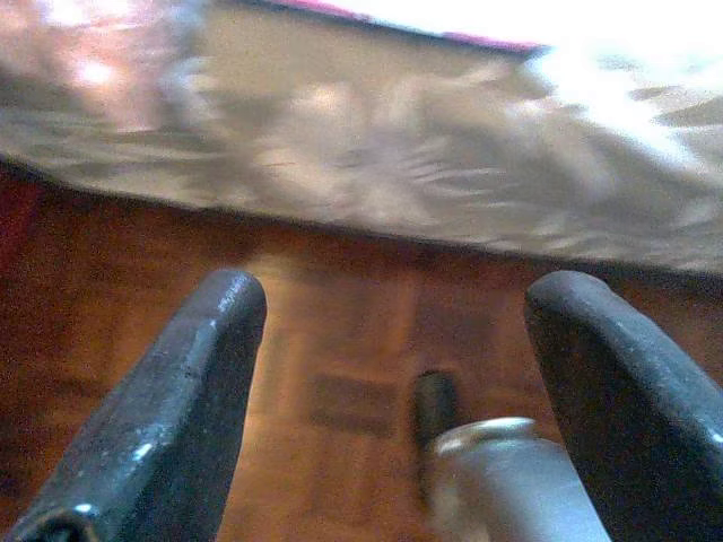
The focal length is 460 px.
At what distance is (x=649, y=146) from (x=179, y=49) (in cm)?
32.8

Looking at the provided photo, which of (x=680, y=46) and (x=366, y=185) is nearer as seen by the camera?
(x=680, y=46)

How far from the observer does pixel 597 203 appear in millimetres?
371

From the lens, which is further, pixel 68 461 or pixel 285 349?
pixel 285 349

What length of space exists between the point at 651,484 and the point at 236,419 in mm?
67

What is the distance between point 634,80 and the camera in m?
0.290

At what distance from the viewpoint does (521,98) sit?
29.8 cm

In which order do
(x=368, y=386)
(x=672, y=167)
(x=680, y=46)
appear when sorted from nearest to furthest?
(x=680, y=46) → (x=672, y=167) → (x=368, y=386)

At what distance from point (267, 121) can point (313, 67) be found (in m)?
0.056

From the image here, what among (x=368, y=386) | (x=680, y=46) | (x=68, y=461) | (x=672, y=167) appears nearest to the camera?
(x=68, y=461)

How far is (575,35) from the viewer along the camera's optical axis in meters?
0.284

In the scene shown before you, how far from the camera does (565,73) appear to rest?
0.955 feet

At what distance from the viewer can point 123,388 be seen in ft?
0.203

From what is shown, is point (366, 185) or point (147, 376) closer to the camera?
point (147, 376)

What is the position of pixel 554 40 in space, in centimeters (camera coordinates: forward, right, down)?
(28.4, 12.3, -15.1)

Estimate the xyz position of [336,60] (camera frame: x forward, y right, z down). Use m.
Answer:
(0.293, -0.017, -0.140)

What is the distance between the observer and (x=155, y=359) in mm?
66

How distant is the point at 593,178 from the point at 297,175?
0.784 feet

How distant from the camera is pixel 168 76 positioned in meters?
0.305

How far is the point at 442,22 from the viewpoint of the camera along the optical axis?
0.907ft

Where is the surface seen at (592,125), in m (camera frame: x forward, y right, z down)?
(0.305, 0.158, -0.102)

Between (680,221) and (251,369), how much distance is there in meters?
0.419

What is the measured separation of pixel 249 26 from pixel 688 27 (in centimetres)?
28.1
